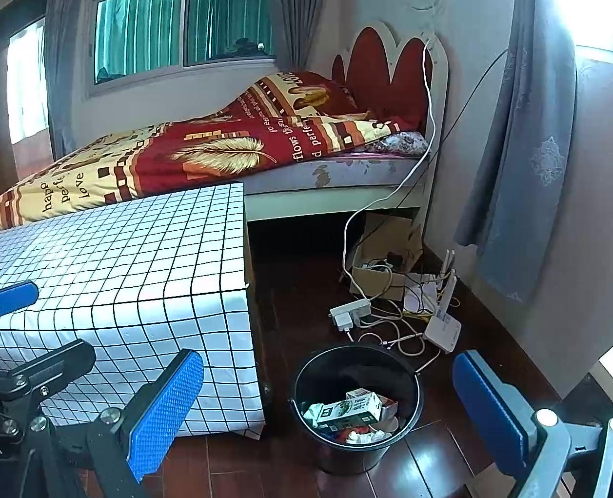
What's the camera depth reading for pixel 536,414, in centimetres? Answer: 5.9 cm
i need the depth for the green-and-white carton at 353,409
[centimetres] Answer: 51.8 cm
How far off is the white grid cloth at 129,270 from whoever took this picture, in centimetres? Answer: 48.2 cm
